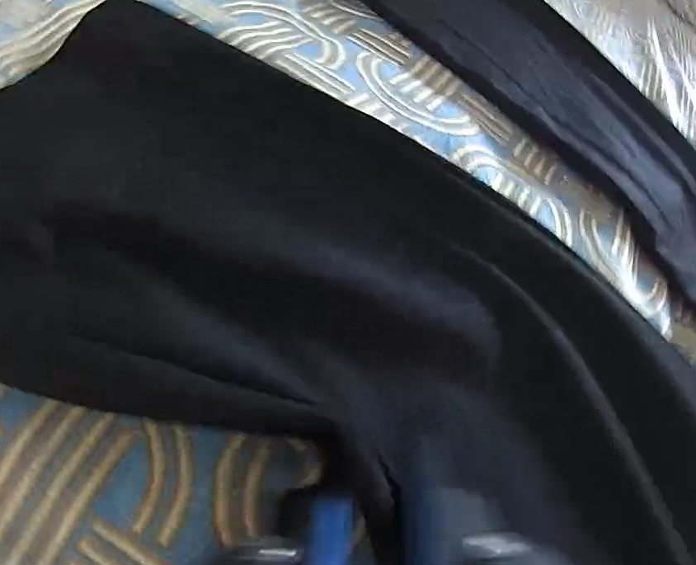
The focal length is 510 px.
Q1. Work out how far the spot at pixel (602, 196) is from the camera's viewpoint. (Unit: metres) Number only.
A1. 0.235

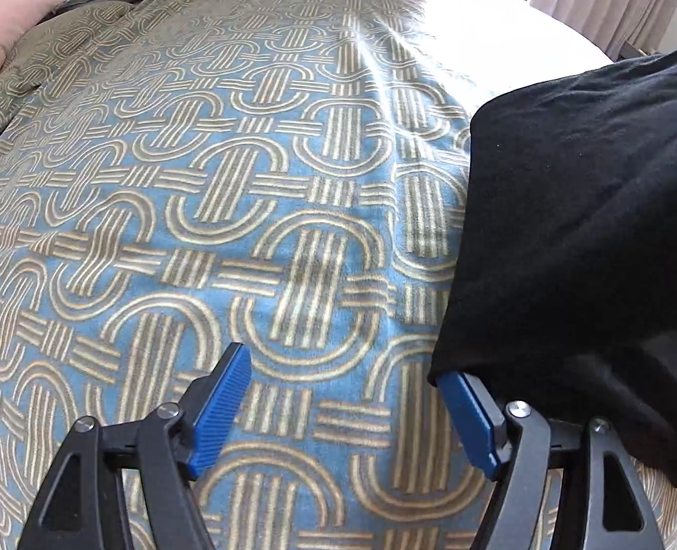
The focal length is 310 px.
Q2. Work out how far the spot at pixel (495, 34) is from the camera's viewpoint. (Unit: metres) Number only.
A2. 0.382

